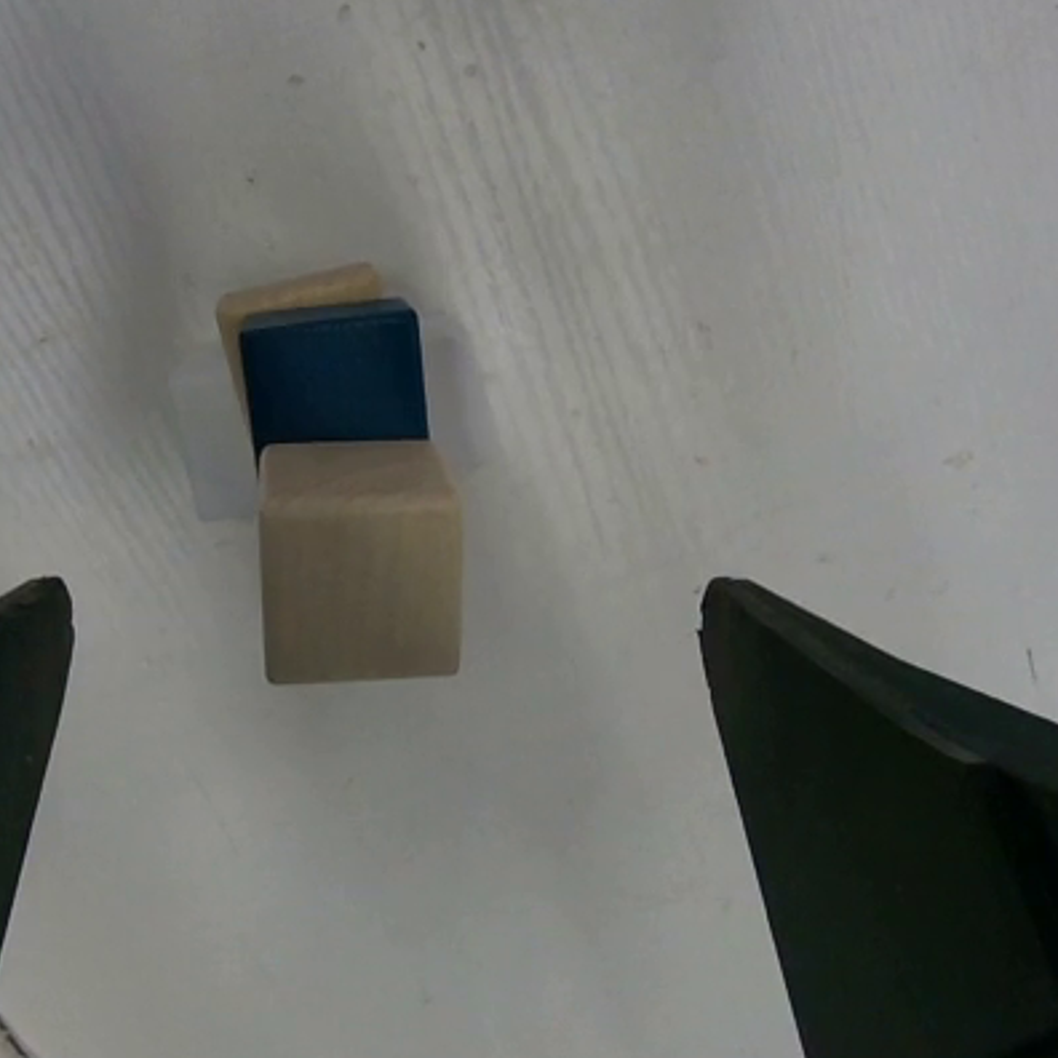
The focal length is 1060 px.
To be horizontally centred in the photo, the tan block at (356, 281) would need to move right.
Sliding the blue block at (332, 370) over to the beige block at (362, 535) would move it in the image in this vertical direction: down.
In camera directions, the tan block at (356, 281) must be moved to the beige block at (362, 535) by 0.3 centimeters right, 4.3 centimeters down and 4.5 centimeters back.
